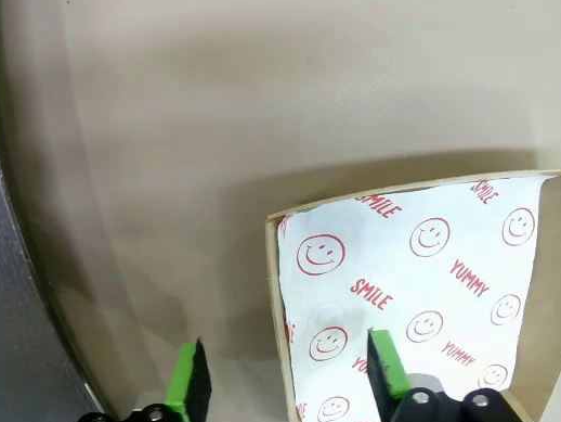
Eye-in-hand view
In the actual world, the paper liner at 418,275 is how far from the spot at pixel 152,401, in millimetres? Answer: roughly 140 mm
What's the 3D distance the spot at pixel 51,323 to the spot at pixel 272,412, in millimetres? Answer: roughly 115 mm
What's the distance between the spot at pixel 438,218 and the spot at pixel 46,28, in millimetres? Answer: roughly 167 mm
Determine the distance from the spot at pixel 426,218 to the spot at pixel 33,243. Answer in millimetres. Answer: roughly 159 mm
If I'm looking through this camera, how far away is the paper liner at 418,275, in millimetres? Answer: roughly 155 mm
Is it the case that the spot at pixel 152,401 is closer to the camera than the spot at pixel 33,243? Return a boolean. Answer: false
